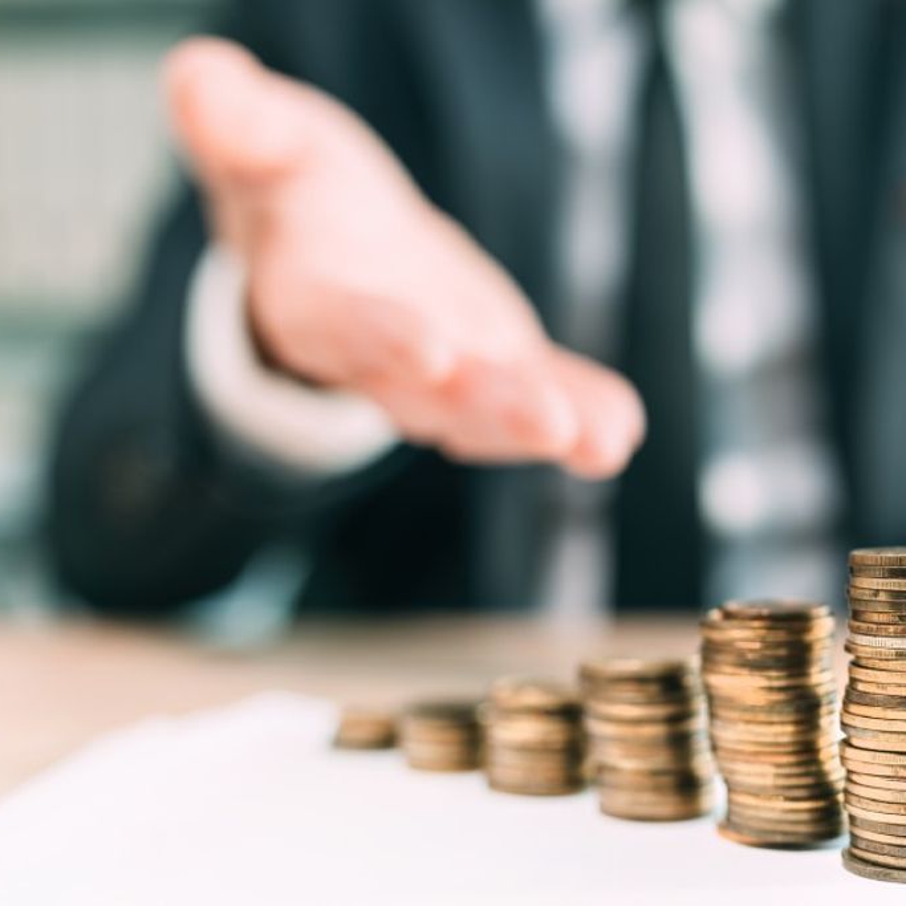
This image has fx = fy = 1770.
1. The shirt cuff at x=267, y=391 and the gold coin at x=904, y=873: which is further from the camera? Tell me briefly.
The shirt cuff is the more distant one.
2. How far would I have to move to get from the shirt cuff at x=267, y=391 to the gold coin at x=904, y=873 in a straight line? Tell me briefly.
It's about 0.278 metres.
